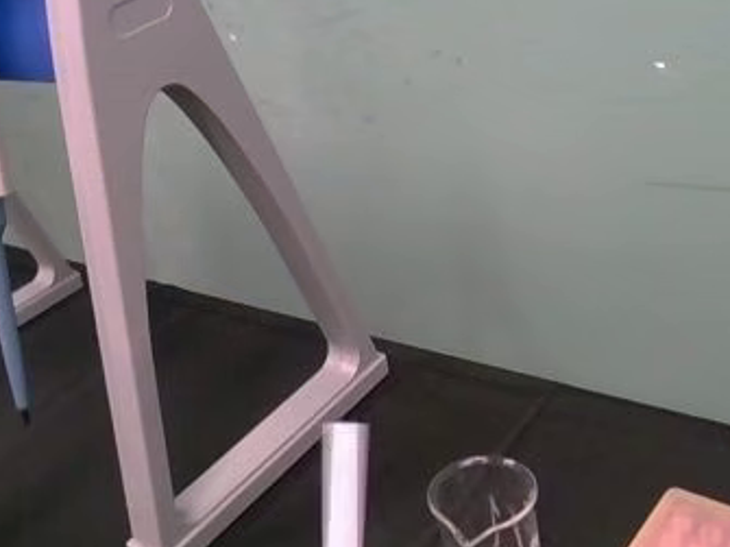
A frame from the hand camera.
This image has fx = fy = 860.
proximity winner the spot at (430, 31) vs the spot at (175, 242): The spot at (430, 31).
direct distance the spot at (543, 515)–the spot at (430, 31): 0.43 m.
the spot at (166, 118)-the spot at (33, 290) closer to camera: The spot at (33, 290).
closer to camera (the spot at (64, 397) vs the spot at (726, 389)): The spot at (64, 397).
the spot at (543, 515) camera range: 0.36 m.
